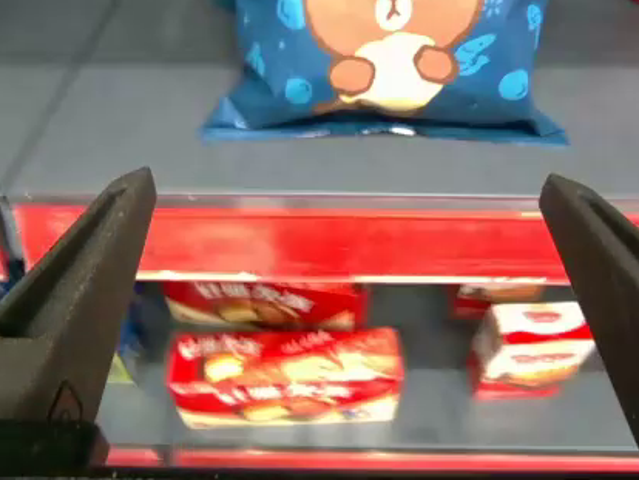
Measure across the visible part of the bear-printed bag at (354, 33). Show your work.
Real span ≈ 17.7 cm
Edge pixels: (236, 33), (539, 33)
Span in the image = 539 − 236 = 303 px
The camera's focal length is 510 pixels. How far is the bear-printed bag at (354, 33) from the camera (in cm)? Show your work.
Distance from the camera = focal length × real span / span in the image = 510 × 17.7 / 303 = 29.8 cm
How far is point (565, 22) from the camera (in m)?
0.41
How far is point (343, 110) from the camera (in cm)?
31.7
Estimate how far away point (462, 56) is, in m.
0.29
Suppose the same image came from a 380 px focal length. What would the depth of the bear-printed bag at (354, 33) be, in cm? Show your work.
Distance from the camera = focal length × real span / span in the image = 380 × 17.7 / 303 = 22.2 cm
